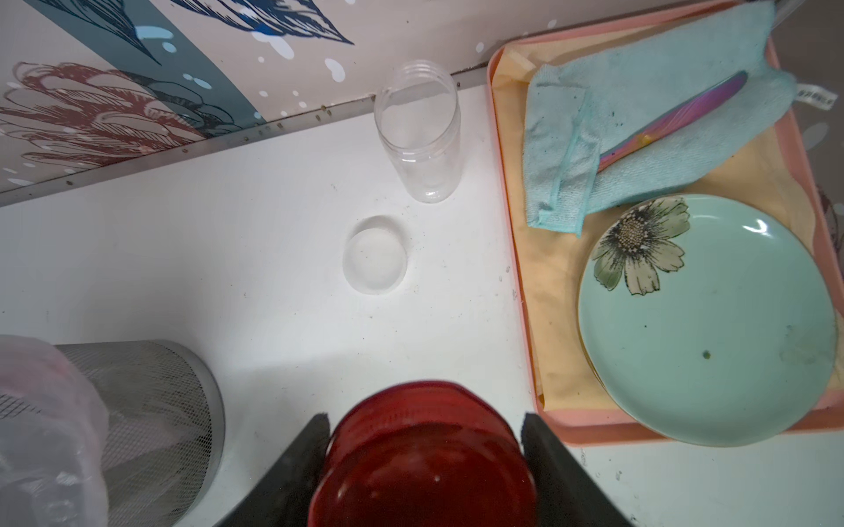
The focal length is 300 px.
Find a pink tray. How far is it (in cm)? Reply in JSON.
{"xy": [511, 255], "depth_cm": 29.3}
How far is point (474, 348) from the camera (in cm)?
29.9
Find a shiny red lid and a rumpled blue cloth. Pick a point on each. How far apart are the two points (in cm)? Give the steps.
Shiny red lid: at (424, 478), depth ≈ 7.1 cm
Rumpled blue cloth: at (639, 119), depth ≈ 29.3 cm
Difference in the image plane ≈ 27.9 cm
Depth difference = 29.3 − 7.1 = 22.2 cm
Straight-line distance = √(difference in the image plane² + depth difference²) = √(27.9² + 22.2²) = 35.7 cm
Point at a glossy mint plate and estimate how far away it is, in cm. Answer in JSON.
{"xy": [708, 319], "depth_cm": 26.3}
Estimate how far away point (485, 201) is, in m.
0.316
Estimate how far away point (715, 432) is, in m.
0.244
